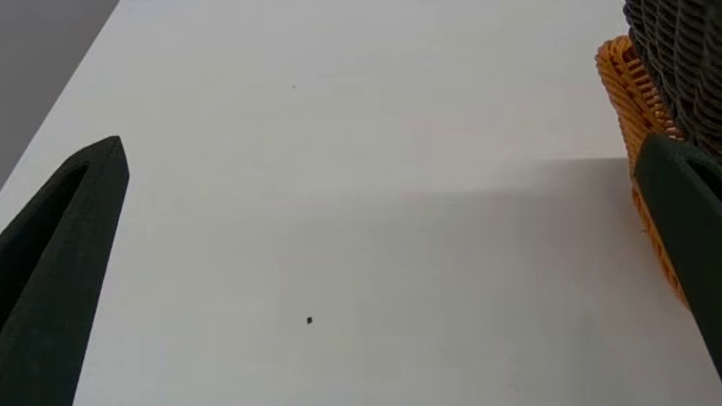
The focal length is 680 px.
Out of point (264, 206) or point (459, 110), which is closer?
point (264, 206)

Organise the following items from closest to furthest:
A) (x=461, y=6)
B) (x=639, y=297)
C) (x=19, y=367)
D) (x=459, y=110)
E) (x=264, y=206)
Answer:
1. (x=19, y=367)
2. (x=639, y=297)
3. (x=264, y=206)
4. (x=459, y=110)
5. (x=461, y=6)

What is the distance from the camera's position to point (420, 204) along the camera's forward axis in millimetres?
438

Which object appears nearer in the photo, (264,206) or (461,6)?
(264,206)

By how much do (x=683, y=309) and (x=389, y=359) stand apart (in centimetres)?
16.2

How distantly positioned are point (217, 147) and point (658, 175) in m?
0.407

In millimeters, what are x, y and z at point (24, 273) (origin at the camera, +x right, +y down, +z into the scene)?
(-46, 10, 91)

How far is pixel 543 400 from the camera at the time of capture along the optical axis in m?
0.330

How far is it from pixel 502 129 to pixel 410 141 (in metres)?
0.069

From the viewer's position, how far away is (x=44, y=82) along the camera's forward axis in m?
0.817

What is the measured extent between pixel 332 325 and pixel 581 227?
6.64 inches

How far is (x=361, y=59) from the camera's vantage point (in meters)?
0.581

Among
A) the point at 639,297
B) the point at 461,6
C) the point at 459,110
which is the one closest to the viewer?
the point at 639,297

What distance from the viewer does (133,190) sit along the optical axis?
45.4 centimetres

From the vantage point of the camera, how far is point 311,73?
567mm

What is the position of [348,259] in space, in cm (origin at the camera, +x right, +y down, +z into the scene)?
(-0.8, 3.3, 40.3)

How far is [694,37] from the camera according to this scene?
265mm

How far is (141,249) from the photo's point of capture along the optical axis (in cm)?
41.1

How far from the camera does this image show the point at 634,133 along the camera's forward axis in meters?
0.354

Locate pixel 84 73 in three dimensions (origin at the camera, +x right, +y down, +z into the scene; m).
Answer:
(-0.240, -0.113, 0.577)

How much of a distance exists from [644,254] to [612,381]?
9.7 centimetres

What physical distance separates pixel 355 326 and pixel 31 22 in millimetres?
614

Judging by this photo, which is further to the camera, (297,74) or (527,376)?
(297,74)
